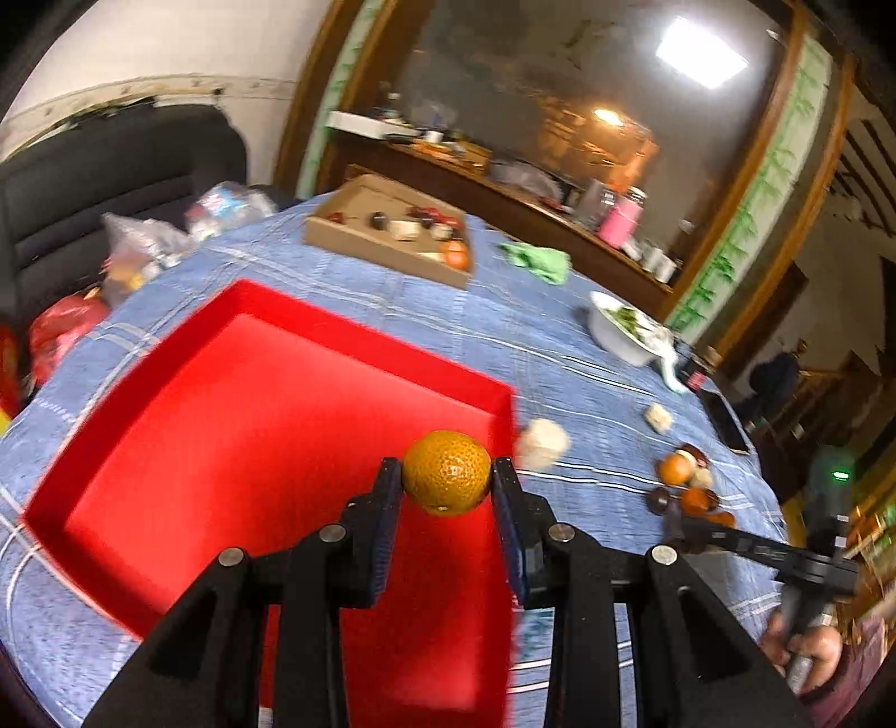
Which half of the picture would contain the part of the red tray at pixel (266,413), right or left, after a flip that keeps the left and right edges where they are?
left

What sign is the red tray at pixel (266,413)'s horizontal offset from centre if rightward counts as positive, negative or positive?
negative

